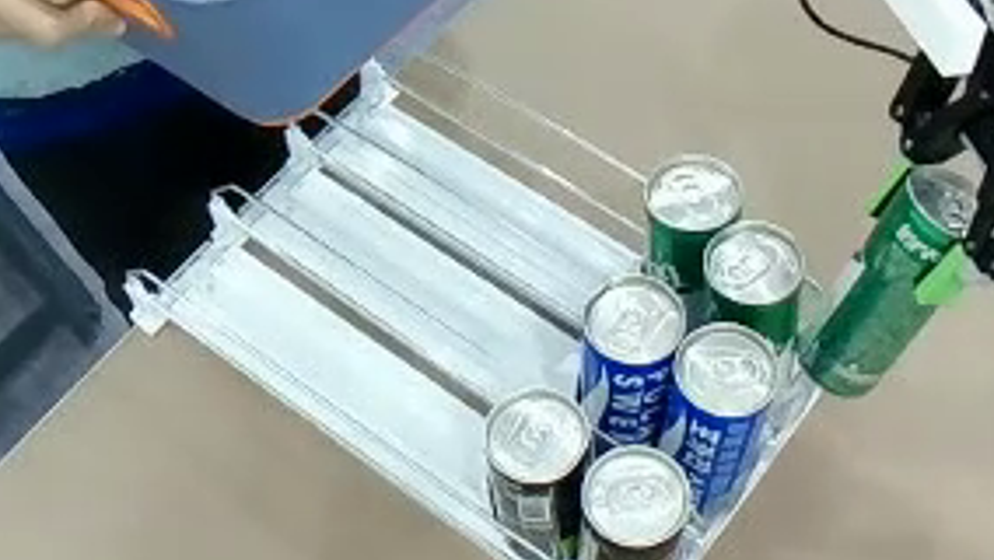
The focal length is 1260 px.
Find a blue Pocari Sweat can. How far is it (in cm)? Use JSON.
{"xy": [722, 369], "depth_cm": 60.1}
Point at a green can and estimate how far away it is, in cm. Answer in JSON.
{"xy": [880, 309], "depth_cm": 60.9}
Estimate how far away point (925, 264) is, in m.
0.578
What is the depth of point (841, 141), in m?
0.838
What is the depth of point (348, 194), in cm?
82.8
